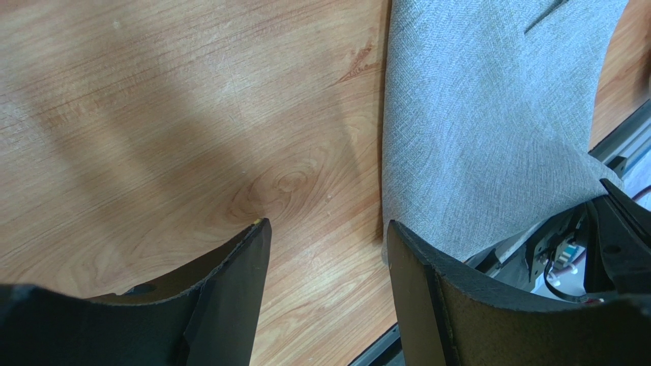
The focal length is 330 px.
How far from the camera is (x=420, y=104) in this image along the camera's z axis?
0.17 m

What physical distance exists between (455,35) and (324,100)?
0.278ft

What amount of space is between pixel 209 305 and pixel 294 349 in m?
0.15

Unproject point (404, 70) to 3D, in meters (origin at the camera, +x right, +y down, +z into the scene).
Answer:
(0.036, -0.057, 0.162)

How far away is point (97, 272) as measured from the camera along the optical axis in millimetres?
123

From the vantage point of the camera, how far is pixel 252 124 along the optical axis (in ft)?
0.45

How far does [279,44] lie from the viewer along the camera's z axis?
13.0 centimetres

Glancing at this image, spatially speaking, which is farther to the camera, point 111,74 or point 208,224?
point 208,224

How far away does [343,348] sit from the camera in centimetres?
23.5

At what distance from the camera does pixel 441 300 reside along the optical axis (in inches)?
3.02

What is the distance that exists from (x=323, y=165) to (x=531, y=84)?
0.567ft

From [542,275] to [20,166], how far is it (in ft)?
1.62

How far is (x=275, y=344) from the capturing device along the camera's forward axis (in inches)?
7.66

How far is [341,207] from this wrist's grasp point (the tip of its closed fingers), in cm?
3.4

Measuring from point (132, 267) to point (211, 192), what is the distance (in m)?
0.04

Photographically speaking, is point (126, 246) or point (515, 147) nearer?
point (126, 246)

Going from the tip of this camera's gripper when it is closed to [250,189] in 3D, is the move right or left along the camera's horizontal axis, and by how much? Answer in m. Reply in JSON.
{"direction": "left", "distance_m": 0.035}

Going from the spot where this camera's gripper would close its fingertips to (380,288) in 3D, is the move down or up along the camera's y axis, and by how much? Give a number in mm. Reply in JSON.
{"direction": "down", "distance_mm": 54}

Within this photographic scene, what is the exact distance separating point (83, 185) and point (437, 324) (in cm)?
11.8

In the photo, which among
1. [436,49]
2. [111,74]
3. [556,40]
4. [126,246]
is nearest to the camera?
[111,74]

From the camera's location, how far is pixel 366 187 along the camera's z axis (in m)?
0.19

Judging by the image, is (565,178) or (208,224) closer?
(208,224)

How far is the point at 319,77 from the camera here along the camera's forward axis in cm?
14.4

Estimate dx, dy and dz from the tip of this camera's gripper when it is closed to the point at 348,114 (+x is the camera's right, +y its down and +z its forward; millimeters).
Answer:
(9, -54, 12)

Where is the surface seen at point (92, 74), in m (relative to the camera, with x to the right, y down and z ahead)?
(-0.073, -0.034, 0.101)

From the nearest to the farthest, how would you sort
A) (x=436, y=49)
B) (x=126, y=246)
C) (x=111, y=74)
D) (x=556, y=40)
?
(x=111, y=74) → (x=126, y=246) → (x=436, y=49) → (x=556, y=40)

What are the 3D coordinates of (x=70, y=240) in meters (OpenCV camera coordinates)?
(-0.091, 0.019, 0.114)
